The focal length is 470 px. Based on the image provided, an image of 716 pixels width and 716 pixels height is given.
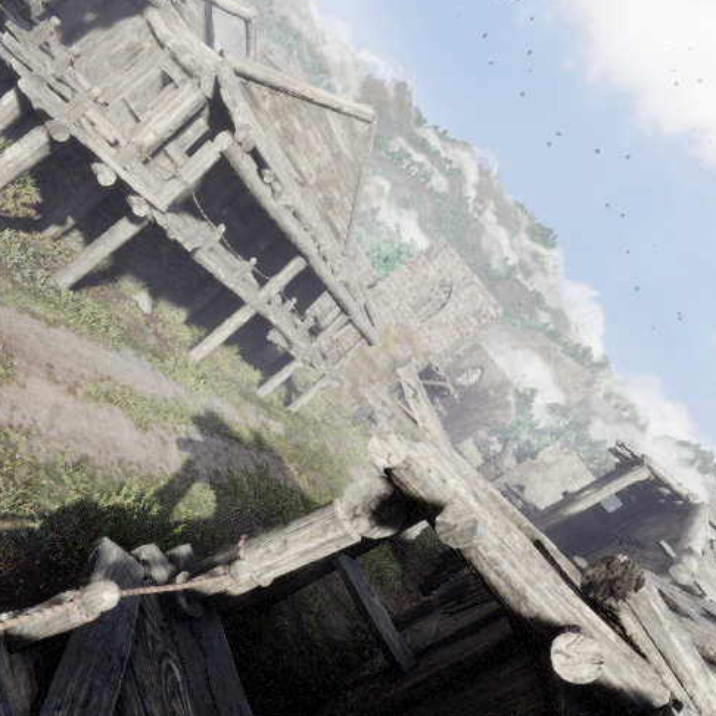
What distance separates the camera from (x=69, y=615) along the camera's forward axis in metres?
2.72

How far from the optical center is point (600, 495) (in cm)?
1942

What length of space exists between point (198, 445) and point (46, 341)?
4.07m

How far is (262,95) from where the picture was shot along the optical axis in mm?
12615

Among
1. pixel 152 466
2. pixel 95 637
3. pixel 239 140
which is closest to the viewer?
pixel 95 637

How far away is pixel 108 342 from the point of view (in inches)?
388

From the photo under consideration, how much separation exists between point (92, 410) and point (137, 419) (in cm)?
121

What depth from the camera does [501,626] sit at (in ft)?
22.7

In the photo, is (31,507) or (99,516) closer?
(31,507)

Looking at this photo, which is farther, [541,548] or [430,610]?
[430,610]

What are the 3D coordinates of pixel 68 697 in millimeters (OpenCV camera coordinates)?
(-1855, 2173, 2820)

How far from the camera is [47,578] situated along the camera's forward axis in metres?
5.56

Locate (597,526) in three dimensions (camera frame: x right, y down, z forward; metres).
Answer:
(11.25, 8.03, 23.09)

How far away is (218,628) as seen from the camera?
4483mm

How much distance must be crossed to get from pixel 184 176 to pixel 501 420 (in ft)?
151

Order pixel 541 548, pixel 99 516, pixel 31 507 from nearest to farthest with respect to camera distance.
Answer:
1. pixel 541 548
2. pixel 31 507
3. pixel 99 516

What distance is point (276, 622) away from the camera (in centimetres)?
904

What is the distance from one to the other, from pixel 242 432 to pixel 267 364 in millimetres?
8756

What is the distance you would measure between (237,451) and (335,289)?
6.52 metres

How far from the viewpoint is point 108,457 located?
25.0ft

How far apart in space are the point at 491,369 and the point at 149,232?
44.2 m

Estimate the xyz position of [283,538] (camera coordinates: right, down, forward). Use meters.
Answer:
(-0.69, 1.65, 4.21)
